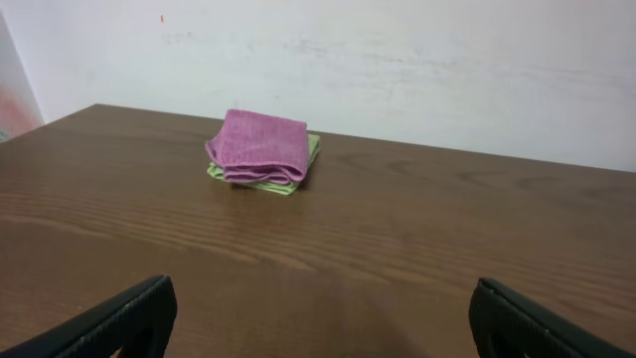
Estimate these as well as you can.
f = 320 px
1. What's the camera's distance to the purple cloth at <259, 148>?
About 16.7 inches
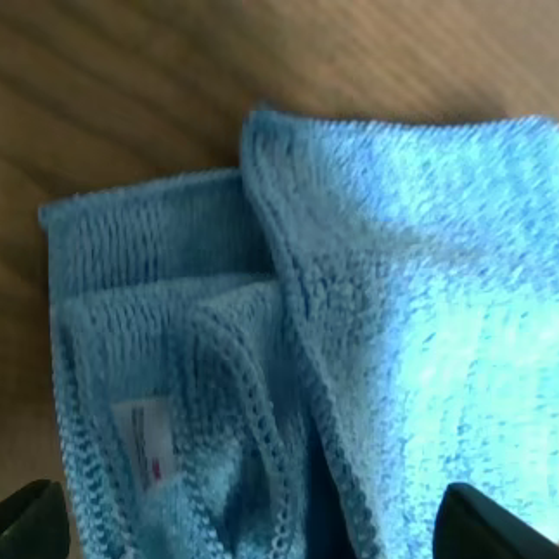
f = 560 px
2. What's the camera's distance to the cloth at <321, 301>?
About 4.6 inches
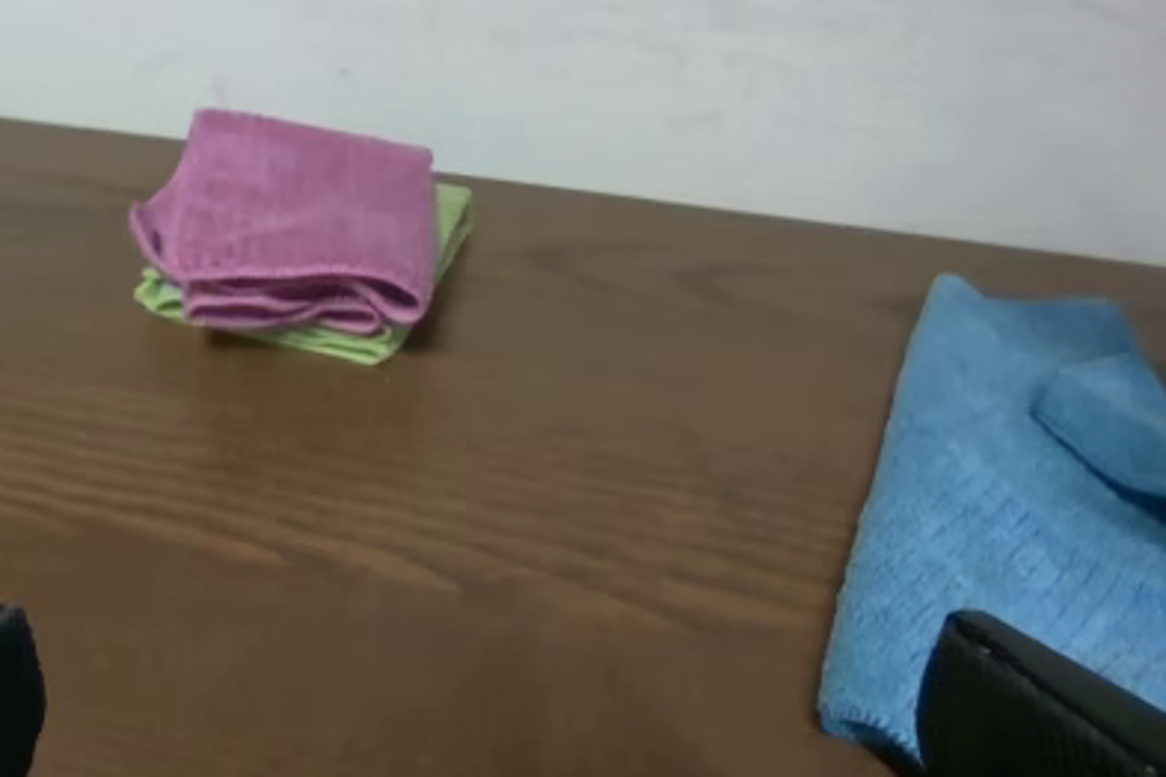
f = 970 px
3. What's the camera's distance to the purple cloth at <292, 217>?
About 16.8 inches
